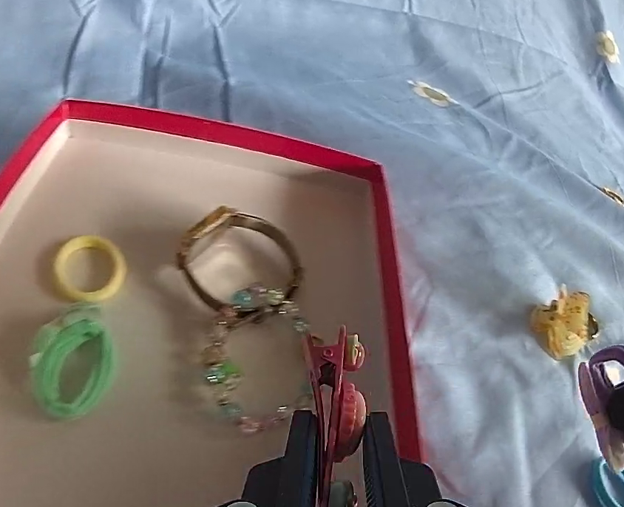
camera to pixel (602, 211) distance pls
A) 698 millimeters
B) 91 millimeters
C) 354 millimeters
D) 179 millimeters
C)
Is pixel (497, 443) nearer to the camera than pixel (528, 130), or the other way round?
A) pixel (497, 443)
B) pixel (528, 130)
A)
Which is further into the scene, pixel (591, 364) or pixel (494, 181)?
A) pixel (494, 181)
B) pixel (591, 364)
A)
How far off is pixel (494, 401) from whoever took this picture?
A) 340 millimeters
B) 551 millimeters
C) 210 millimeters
C)
